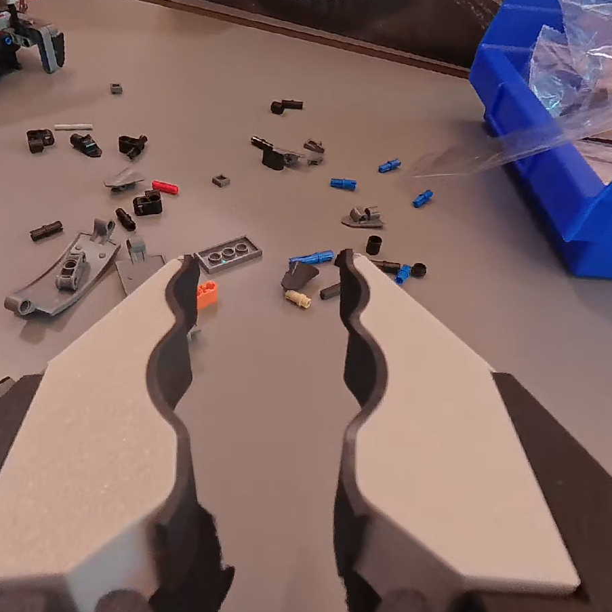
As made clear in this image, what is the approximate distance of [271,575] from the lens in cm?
17.3

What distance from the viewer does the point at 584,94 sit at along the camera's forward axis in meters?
0.367

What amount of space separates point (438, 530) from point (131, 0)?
620 mm

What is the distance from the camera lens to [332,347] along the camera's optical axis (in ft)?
0.809

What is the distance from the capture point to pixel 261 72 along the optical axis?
454 millimetres

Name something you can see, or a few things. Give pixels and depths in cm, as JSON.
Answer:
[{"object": "curved grey panel", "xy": [66, 274], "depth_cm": 24.6}, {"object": "flat grey plate", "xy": [228, 251], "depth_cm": 28.0}]

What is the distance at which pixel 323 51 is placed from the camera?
0.504 m

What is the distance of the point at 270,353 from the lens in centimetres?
24.0

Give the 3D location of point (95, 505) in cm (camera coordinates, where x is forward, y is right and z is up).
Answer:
(6.8, -2.7, -2.6)

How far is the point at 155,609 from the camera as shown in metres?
0.160

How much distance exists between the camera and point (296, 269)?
0.890ft

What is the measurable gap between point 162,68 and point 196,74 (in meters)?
0.030

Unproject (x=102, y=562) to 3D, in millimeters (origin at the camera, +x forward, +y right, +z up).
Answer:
(62, -24, -30)
